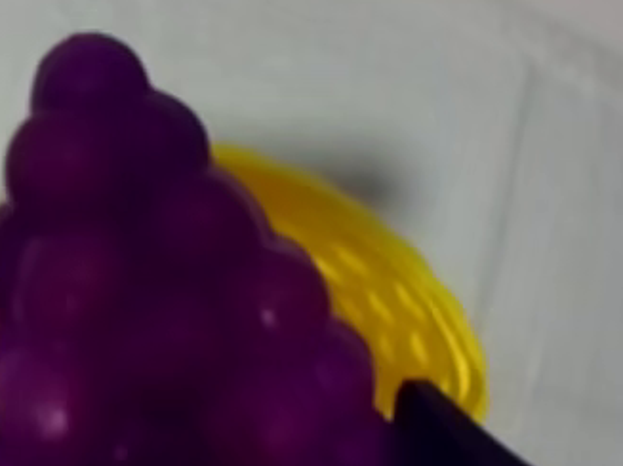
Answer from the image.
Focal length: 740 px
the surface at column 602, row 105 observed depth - 383 mm.
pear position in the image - Not visible.
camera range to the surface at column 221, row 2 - 343 mm.
